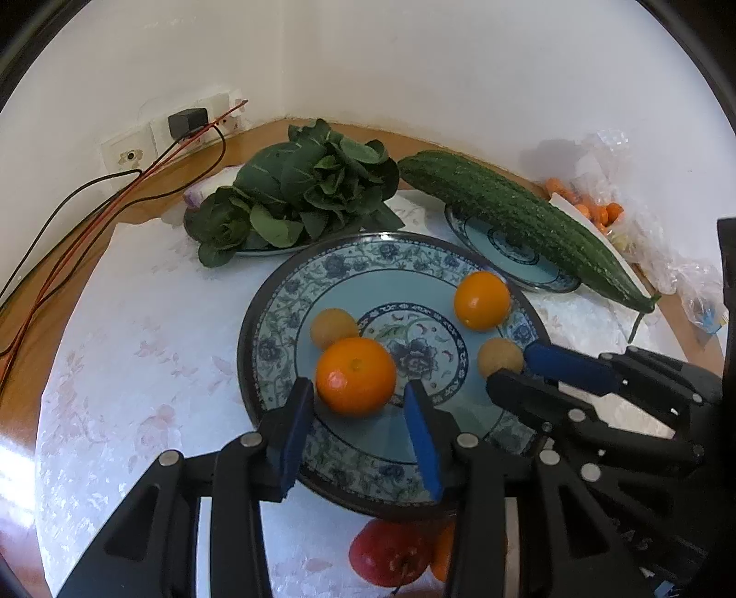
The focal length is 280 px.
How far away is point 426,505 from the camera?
9.1 centimetres

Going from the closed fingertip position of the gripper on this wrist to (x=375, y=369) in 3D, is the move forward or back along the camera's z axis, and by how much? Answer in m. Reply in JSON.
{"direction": "back", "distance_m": 0.019}

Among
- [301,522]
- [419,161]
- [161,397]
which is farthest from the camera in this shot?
[419,161]

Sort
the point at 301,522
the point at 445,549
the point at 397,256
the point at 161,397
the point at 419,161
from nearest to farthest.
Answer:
the point at 445,549, the point at 301,522, the point at 161,397, the point at 397,256, the point at 419,161

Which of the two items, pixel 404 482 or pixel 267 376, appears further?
pixel 267 376

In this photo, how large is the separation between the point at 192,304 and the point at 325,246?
0.319 ft

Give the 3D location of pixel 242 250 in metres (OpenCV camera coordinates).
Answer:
(-0.077, -0.043, 0.178)

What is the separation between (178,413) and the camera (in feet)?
0.39

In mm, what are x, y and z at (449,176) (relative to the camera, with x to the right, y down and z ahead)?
(81, -119, 214)

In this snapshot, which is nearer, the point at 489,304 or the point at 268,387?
the point at 268,387

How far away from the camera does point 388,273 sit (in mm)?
186

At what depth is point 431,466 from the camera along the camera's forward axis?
2.91 inches

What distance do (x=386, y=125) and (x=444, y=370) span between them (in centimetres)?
50.5

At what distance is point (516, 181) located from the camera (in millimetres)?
382

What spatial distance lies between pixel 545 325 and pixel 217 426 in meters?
0.22

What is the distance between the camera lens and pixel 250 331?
0.443ft

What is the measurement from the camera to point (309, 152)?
163mm

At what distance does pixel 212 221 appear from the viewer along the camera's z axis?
0.17 m

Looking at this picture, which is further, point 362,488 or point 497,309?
point 497,309

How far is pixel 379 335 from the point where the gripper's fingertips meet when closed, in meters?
0.04

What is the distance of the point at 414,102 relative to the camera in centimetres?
39.7

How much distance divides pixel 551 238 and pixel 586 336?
85 mm

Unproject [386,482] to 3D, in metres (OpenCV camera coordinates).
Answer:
(0.013, 0.070, 0.102)

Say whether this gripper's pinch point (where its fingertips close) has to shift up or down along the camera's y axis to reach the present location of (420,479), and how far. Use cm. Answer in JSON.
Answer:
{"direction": "down", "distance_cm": 3.7}

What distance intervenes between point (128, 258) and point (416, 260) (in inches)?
9.96

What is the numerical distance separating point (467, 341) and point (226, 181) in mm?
204

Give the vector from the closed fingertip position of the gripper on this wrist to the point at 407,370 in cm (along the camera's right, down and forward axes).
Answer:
(2.7, -0.6, 1.3)
